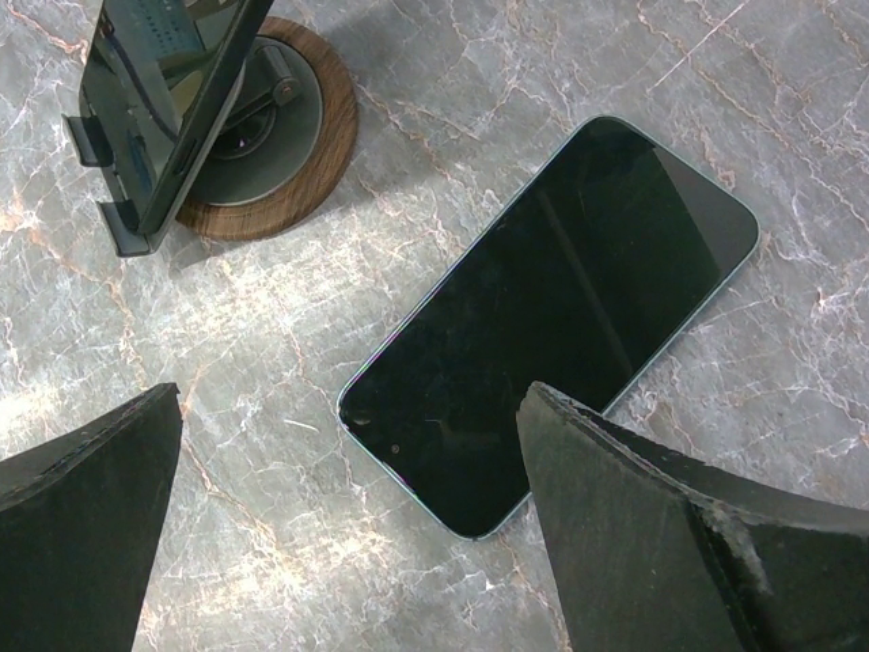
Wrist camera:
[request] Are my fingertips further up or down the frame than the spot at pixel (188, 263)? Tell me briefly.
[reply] The fingertips are further down in the frame.
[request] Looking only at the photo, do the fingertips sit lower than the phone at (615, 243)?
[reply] yes
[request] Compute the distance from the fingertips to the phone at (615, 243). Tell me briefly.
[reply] approx 4.4 in
